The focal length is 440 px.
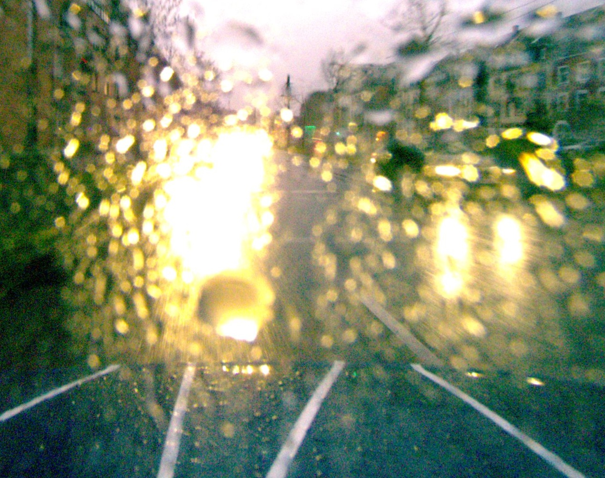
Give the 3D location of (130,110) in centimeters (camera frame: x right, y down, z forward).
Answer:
(-1843, -1338, 4293)

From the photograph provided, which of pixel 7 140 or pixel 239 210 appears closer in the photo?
pixel 239 210

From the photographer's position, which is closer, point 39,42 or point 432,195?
point 432,195

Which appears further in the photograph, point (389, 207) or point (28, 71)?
point (28, 71)

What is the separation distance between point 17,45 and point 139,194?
45.2 feet

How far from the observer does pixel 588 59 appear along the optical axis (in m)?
54.1

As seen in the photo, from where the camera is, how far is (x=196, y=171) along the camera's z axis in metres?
17.4

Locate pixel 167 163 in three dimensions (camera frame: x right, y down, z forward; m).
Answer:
(-6.83, -3.64, 21.09)

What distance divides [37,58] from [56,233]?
18838mm

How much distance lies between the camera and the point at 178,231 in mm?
7469

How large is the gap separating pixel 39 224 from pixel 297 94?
3893 cm

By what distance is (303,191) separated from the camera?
40.7 feet

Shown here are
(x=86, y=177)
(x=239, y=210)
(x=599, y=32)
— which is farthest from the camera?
(x=599, y=32)

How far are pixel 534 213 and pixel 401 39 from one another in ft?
35.5

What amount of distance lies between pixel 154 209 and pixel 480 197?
7.24 metres

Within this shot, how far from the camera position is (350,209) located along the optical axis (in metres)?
9.48

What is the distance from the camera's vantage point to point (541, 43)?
60871 millimetres

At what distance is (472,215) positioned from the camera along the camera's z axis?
36.1ft

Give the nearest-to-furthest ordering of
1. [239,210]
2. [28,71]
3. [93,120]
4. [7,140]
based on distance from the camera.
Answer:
1. [239,210]
2. [7,140]
3. [28,71]
4. [93,120]

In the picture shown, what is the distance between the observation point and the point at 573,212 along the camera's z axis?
392 inches

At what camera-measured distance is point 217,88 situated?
41.2 metres

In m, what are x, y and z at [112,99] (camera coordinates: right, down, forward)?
(-16.97, -12.10, 35.21)

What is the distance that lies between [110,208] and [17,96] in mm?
13869
